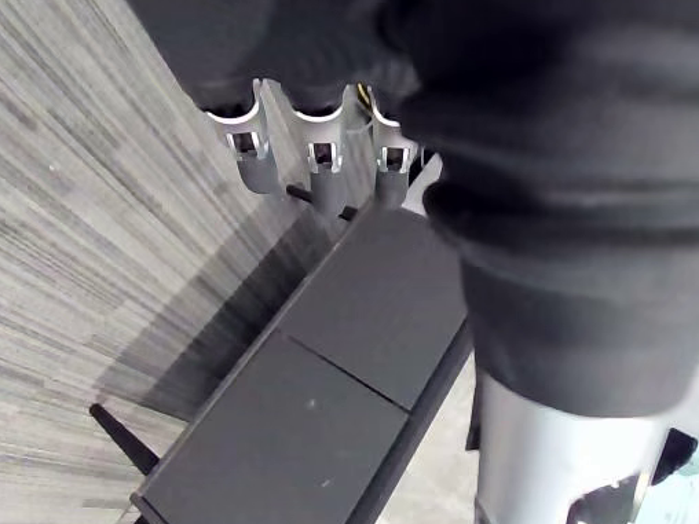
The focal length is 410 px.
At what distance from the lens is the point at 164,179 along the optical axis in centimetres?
84.6

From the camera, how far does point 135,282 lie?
0.90m

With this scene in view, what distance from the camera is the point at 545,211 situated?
2.31 inches

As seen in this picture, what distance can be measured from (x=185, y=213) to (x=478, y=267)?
0.93 metres

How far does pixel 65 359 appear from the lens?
84.9 cm

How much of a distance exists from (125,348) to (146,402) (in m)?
0.19

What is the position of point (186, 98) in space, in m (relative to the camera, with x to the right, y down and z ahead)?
(-0.303, -0.307, 0.808)

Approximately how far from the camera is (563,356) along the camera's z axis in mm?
69

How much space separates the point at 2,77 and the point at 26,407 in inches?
23.21

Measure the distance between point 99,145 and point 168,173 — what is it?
5.47 inches

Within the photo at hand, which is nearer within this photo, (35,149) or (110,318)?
(35,149)

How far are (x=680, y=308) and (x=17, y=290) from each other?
89.0 centimetres

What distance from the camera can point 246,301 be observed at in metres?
1.21

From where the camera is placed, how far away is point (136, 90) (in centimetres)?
73.2

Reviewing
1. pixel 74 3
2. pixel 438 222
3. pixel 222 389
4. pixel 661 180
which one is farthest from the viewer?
pixel 222 389

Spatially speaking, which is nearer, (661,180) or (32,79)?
(661,180)

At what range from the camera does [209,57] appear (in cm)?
8.7

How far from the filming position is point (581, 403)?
0.07m

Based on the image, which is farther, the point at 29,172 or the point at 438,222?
the point at 29,172

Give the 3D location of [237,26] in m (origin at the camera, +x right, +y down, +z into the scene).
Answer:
(-0.020, -0.043, 0.079)

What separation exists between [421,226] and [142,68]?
0.58 metres

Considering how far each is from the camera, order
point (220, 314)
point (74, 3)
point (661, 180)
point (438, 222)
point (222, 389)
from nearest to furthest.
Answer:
point (661, 180), point (438, 222), point (74, 3), point (222, 389), point (220, 314)

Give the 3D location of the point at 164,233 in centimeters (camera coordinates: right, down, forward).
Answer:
(-38.0, -5.9, 89.8)
